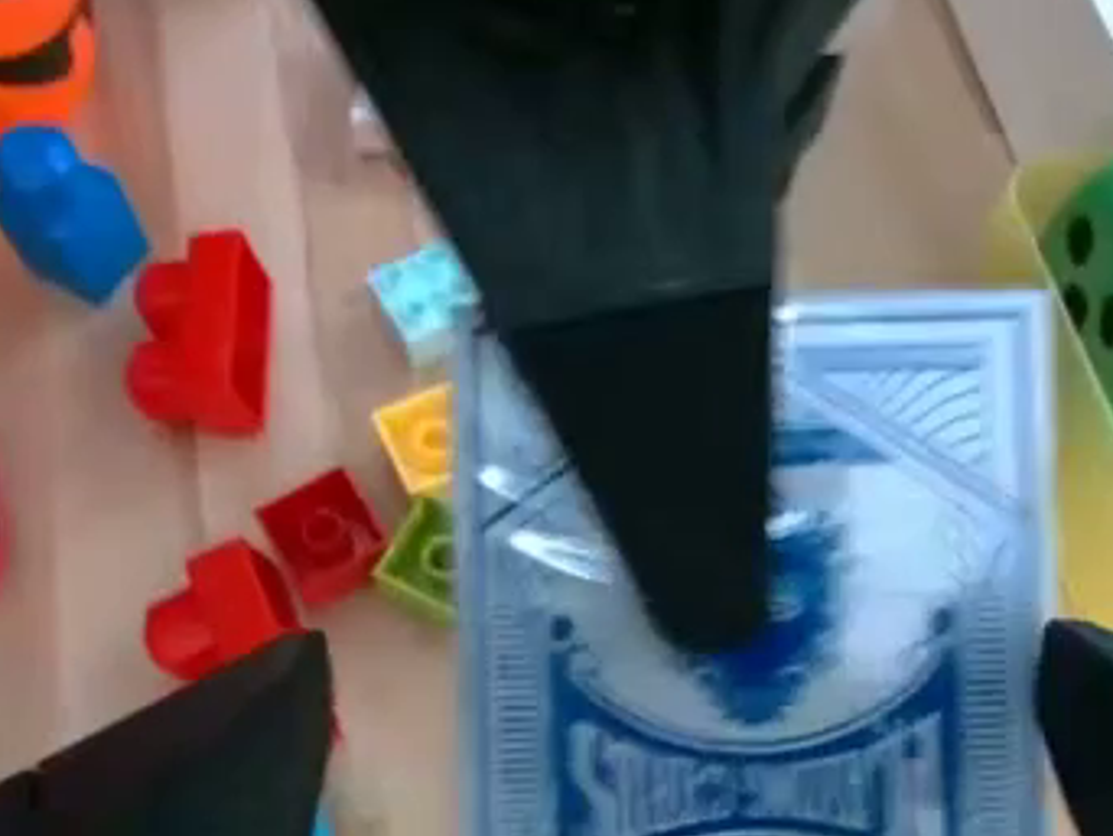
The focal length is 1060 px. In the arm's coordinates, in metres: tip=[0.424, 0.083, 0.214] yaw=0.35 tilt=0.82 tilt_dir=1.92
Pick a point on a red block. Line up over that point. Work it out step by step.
Red block: at (200, 365)
Going straight down, the gripper lands at: (705, 699)
Gap right in the picture ≈ -0.140 m
Gap up in the picture ≈ 0.154 m
Picture right, in the arm's axes = (cos(yaw), sin(yaw)) = (cos(0.35), sin(0.35)) = (0.939, 0.343)
Picture up, in the arm's axes = (-sin(yaw), cos(yaw)) = (-0.343, 0.939)
Move = gap right × picture right + gap up × picture up = -0.140 × (0.939, 0.343) + 0.154 × (-0.343, 0.939) = (-0.184, 0.097) m
Target = tip + move = (0.424, 0.083) + (-0.184, 0.097) = (0.240, 0.180) m
Distance to move = √((-0.184)² + 0.097²) = 0.208 m
Lined up before the move (within 0.02 m)? 0.208 ≥ 0.02, so no
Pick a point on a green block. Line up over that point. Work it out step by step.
Green block: at (414, 570)
Going straight down, the gripper lands at: (705, 699)
Gap right in the picture ≈ -0.069 m
Gap up in the picture ≈ 0.093 m
Picture right, in the arm's axes = (cos(yaw), sin(yaw)) = (cos(0.35), sin(0.35)) = (0.939, 0.343)
Picture up, in the arm's axes = (-sin(yaw), cos(yaw)) = (-0.343, 0.939)
Move = gap right × picture right + gap up × picture up = -0.069 × (0.939, 0.343) + 0.093 × (-0.343, 0.939) = (-0.097, 0.064) m
Target = tip + move = (0.424, 0.083) + (-0.097, 0.064) = (0.327, 0.147) m
Distance to move = √((-0.097)² + 0.064²) = 0.116 m
Lined up before the move (within 0.02 m)? 0.116 ≥ 0.02, so no
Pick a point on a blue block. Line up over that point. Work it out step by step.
Blue block: at (63, 206)
Going straight down, the gripper lands at: (705, 699)
Gap right in the picture ≈ -0.186 m
Gap up in the picture ≈ 0.203 m
Picture right, in the arm's axes = (cos(yaw), sin(yaw)) = (cos(0.35), sin(0.35)) = (0.939, 0.343)
Picture up, in the arm's axes = (-sin(yaw), cos(yaw)) = (-0.343, 0.939)
Move = gap right × picture right + gap up × picture up = -0.186 × (0.939, 0.343) + 0.203 × (-0.343, 0.939) = (-0.244, 0.127) m
Target = tip + move = (0.424, 0.083) + (-0.244, 0.127) = (0.180, 0.210) m
Distance to move = √((-0.244)² + 0.127²) = 0.275 m
Lined up before the move (within 0.02 m)? 0.275 ≥ 0.02, so no
